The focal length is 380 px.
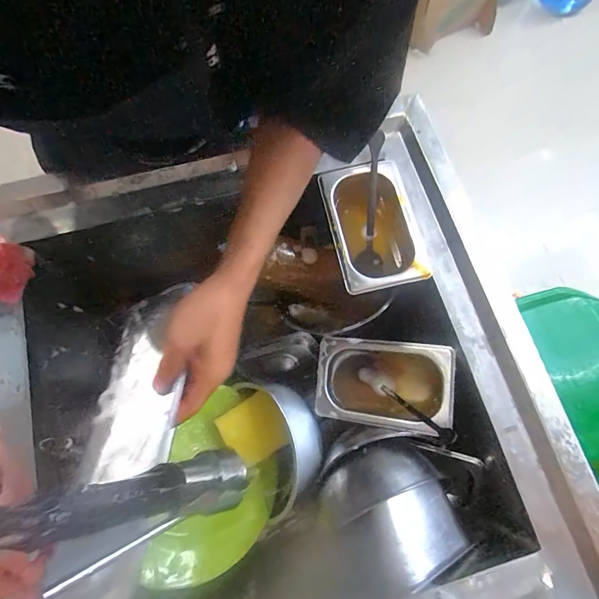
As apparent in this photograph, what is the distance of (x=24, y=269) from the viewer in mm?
483

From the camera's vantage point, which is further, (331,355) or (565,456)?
(331,355)

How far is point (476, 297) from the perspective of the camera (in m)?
0.481

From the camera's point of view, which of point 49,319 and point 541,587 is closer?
point 541,587

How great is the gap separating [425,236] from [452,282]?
73mm

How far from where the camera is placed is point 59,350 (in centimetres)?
50.4

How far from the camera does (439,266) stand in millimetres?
500

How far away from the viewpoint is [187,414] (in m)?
0.316

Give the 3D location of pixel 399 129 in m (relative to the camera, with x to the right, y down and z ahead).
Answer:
(0.146, -0.248, 0.553)

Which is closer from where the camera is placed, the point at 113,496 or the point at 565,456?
the point at 113,496

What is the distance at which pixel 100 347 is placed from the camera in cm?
53.4

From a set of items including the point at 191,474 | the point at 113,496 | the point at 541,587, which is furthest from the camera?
the point at 541,587

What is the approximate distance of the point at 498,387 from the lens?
1.493 ft

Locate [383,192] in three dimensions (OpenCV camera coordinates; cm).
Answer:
(11.8, -15.0, 53.5)

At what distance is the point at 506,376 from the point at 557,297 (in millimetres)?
471

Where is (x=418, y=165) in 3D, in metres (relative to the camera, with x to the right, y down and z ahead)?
(0.169, -0.190, 0.537)

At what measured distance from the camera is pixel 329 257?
1.946 ft

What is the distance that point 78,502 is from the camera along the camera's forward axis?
234mm

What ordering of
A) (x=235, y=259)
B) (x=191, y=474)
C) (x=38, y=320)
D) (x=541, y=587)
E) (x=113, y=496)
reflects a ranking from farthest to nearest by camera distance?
(x=38, y=320)
(x=541, y=587)
(x=235, y=259)
(x=191, y=474)
(x=113, y=496)

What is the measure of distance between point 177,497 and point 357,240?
402mm

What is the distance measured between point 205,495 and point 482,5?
251.4 cm

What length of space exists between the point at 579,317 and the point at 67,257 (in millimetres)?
920

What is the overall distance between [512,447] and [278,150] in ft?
1.358
